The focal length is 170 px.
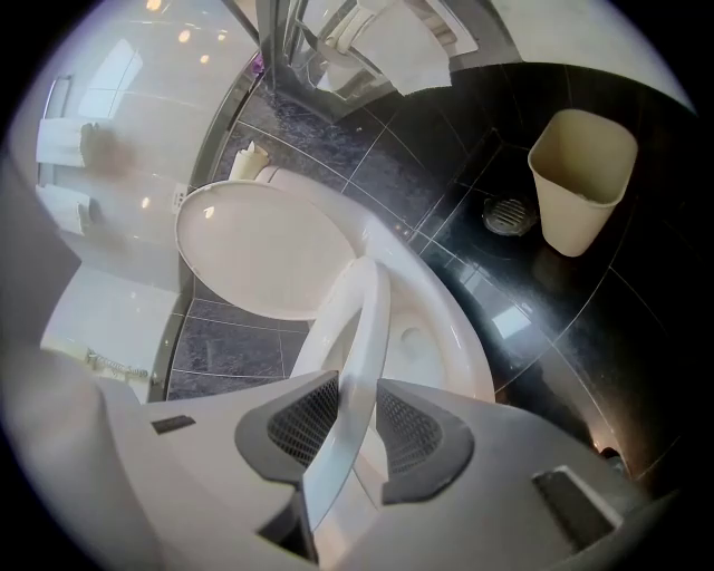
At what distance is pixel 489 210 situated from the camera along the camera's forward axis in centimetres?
50.9

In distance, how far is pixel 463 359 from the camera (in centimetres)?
20.4

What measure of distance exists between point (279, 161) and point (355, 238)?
346mm

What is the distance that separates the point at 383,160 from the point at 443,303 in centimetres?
54.6

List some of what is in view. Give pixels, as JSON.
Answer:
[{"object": "bin", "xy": [579, 180]}, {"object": "floor drain", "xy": [510, 215]}]

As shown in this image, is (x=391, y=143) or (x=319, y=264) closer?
(x=319, y=264)

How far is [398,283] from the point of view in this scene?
1.011 ft

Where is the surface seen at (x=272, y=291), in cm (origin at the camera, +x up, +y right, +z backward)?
(0.4, -23.2, -43.3)

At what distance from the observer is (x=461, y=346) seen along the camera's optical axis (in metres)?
0.212

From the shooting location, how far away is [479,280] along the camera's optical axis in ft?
1.691

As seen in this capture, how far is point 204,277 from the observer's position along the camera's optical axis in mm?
359

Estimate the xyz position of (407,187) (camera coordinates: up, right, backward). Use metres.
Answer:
(0.424, 0.203, -0.598)

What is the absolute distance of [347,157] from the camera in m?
0.462

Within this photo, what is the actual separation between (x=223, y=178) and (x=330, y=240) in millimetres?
409

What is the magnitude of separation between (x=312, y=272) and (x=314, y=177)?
32.7cm

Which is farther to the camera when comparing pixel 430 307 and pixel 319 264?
pixel 319 264

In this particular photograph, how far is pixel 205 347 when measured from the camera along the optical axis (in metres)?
0.477

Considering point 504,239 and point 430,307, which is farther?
point 504,239
